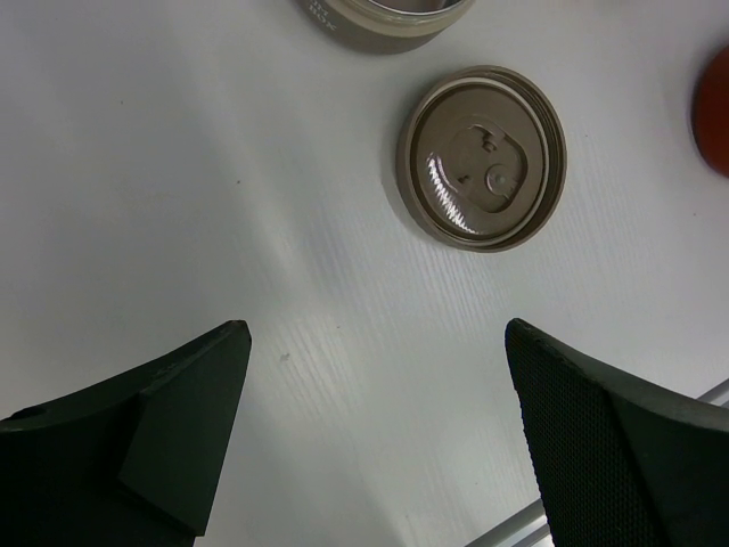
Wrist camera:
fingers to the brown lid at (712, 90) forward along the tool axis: 241 mm
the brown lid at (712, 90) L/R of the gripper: right
